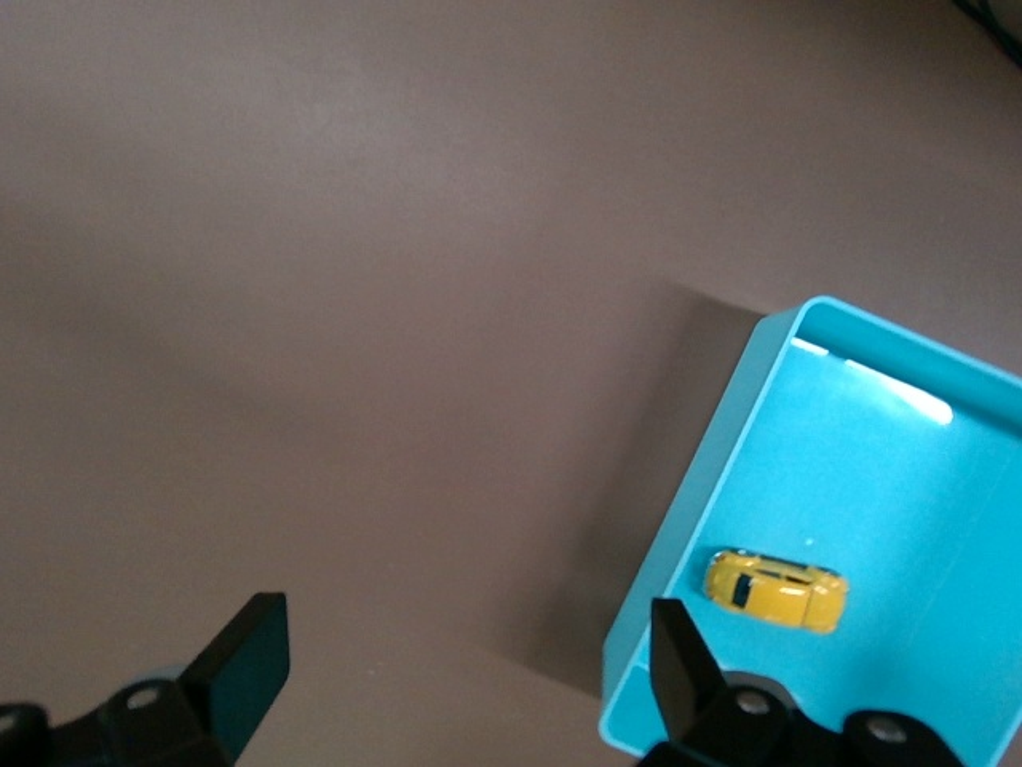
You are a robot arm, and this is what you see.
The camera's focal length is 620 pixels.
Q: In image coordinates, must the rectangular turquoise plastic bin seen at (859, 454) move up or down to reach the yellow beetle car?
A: down
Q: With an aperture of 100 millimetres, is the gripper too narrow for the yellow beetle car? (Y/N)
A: N.
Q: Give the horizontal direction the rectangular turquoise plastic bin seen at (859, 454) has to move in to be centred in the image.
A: left
